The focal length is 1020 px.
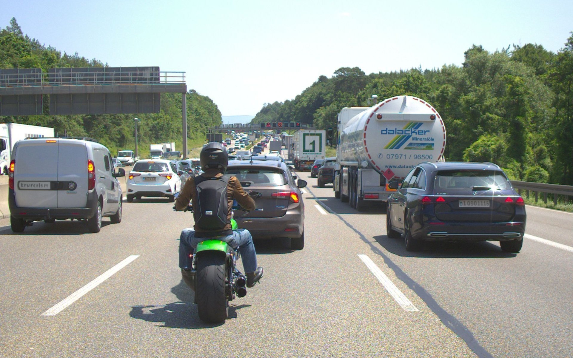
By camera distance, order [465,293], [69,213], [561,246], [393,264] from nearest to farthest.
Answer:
[465,293] < [393,264] < [561,246] < [69,213]

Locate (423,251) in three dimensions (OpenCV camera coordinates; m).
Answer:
(2.22, 1.20, 16.24)

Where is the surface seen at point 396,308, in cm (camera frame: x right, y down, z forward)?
(115, 136, 1045)

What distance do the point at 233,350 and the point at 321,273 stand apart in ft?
17.6

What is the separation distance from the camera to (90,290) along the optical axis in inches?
460

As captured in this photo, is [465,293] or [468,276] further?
[468,276]

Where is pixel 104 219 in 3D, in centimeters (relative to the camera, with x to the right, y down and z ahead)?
(-356, 87, 2027)

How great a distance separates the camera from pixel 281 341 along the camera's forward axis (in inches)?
338

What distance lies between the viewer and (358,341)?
857 cm

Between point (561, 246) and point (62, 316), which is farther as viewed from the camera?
point (561, 246)

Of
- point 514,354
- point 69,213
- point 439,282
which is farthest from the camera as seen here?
point 69,213

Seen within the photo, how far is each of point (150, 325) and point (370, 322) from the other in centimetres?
201

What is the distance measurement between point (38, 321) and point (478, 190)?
8.06m

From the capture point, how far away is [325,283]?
12.5 metres

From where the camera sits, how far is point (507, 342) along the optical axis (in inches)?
335

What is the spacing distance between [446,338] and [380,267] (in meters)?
5.60

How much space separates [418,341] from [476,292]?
11.3 ft

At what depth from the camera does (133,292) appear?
11.6 metres

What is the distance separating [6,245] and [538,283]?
927 cm

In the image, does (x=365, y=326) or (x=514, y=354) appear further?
(x=365, y=326)

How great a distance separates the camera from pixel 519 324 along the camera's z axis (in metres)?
9.49

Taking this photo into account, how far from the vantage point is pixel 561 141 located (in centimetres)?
7666

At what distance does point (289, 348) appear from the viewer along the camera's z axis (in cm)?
822
